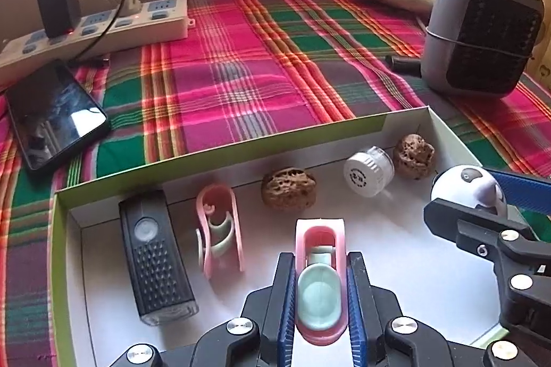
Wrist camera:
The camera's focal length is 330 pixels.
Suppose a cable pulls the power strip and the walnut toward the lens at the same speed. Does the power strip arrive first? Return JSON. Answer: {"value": "no"}
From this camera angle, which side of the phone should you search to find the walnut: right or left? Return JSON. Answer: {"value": "right"}
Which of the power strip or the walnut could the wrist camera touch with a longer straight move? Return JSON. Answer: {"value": "the power strip"}
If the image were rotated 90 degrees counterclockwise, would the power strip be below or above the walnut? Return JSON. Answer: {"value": "below"}
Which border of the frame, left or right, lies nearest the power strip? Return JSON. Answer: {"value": "left"}
